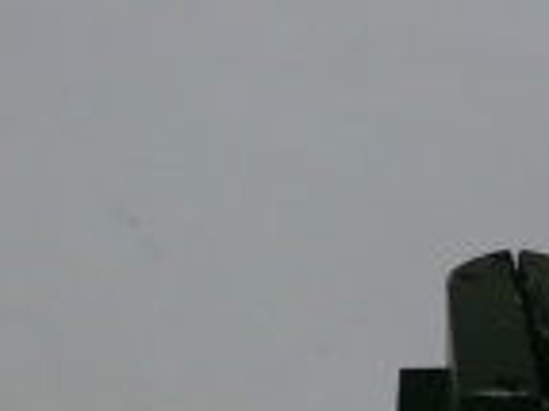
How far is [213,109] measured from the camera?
0.274 m

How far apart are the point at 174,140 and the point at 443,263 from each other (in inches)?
3.81

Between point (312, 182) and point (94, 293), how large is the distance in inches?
2.59

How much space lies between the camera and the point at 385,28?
289 mm

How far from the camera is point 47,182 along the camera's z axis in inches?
10.36

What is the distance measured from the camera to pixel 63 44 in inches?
12.39

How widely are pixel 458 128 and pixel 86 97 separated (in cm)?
12.2

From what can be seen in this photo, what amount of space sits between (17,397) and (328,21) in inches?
6.39

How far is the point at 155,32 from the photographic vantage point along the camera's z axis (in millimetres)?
311

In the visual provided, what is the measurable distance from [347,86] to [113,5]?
105 mm

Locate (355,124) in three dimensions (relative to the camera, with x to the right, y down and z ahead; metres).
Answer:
(0.025, -0.024, 0.256)

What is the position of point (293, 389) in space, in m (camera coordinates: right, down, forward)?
(0.005, 0.043, 0.194)

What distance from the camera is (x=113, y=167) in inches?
10.34

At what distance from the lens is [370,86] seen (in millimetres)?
269

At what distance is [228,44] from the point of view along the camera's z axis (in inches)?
11.75

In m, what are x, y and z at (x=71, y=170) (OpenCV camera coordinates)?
(-0.058, -0.010, 0.265)

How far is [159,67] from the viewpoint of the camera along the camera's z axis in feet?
0.969

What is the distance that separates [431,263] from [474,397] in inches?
5.62
